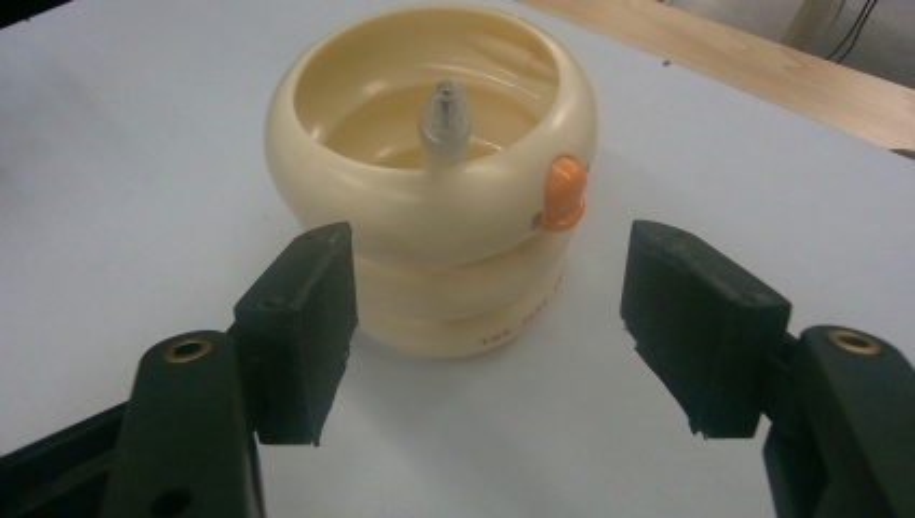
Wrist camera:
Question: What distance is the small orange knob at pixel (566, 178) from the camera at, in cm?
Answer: Approx. 12.4 centimetres.

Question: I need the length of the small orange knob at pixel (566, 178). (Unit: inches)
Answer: Approx. 0.8 inches.

